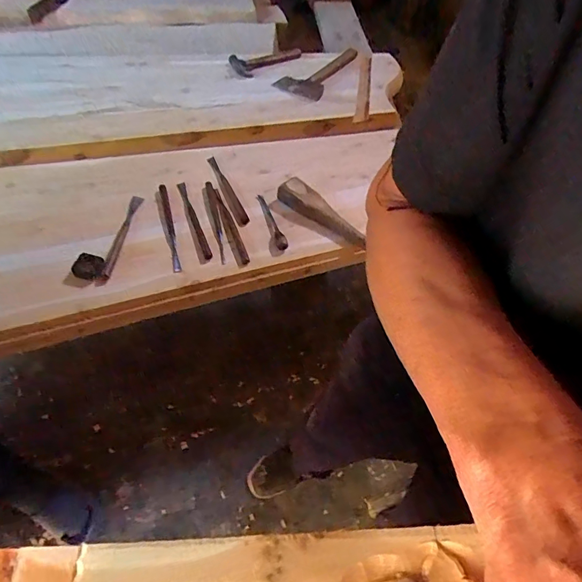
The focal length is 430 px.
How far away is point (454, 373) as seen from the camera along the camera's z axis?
220mm

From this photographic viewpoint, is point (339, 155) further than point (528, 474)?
Yes

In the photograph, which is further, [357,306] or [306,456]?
[357,306]

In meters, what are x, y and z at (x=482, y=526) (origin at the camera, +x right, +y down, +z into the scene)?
(0.078, 0.096, 0.176)

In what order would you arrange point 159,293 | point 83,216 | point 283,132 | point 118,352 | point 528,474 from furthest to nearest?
point 118,352
point 283,132
point 83,216
point 159,293
point 528,474

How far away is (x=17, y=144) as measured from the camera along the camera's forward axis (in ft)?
3.778

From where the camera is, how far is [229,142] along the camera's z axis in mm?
1222

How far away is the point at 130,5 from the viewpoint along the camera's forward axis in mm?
1811

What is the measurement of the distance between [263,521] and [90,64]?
152.3 cm

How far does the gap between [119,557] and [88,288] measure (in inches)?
30.82

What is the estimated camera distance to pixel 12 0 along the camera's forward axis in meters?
1.625

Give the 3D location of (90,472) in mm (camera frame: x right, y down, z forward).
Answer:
(-551, 500, 1184)

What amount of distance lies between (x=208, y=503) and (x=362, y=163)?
105.4 cm

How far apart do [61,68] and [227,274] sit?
3.437 feet

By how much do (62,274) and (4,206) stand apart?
28.6cm

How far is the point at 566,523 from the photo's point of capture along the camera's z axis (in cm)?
14.2

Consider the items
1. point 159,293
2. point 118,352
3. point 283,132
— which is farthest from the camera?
point 118,352

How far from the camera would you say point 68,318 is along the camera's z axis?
2.831 feet

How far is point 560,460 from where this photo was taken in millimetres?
164

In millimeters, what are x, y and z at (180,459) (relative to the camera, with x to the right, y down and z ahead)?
(-327, 499, 1274)

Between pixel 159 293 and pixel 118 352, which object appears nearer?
pixel 159 293

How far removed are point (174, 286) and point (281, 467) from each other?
61.0cm

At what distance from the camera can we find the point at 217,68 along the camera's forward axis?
4.750 feet
